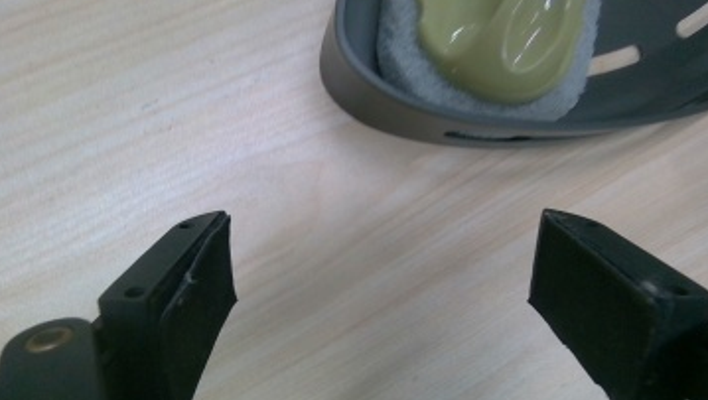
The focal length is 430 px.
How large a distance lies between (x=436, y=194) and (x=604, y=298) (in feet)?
0.331

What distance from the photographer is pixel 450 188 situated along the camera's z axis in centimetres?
17.6

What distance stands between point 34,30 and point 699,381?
0.206 m

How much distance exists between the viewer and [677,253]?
194mm

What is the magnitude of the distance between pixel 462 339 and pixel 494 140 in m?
0.081

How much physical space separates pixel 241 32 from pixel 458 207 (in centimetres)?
10.9

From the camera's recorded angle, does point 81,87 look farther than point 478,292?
No

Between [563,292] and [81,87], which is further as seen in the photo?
[81,87]

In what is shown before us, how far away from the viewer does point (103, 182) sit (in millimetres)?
152

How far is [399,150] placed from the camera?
0.172 m

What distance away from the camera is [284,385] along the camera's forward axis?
0.529 ft

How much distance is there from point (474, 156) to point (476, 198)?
0.017 metres

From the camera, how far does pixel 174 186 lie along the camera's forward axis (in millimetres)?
156

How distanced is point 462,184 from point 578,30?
0.067 m

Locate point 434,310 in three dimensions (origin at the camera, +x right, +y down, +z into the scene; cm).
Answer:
(3.3, 4.5, 17.3)

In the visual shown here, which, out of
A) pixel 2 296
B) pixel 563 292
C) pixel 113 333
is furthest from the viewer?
pixel 2 296

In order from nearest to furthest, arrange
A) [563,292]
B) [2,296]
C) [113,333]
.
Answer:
1. [113,333]
2. [563,292]
3. [2,296]

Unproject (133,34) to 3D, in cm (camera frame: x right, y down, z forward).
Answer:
(-8.1, -6.1, 15.6)

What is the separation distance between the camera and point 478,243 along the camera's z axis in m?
0.177

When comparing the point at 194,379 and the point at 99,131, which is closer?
the point at 194,379

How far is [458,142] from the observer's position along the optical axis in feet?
0.555

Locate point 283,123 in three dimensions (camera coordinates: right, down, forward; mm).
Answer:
(-27, -30, 165)

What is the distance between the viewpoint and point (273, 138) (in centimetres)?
16.4
